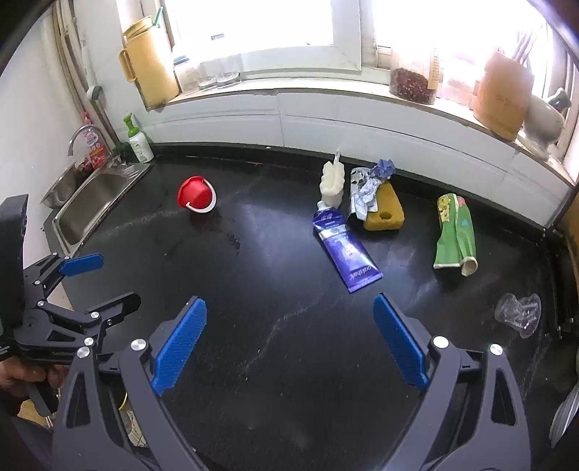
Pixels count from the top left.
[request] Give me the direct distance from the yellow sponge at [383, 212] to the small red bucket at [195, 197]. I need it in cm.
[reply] It's about 32.1 cm.
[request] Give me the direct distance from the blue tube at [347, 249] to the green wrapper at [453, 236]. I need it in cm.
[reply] It's about 17.2 cm.
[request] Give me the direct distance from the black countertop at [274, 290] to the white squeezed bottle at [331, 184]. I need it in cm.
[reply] It's about 18.2 cm.
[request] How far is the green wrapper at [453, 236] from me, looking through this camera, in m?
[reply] 0.270 m, roughly.
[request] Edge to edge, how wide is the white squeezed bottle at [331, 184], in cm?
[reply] Something like 3.8 cm.
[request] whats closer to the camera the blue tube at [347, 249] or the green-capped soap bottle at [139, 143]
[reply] Should be the blue tube.
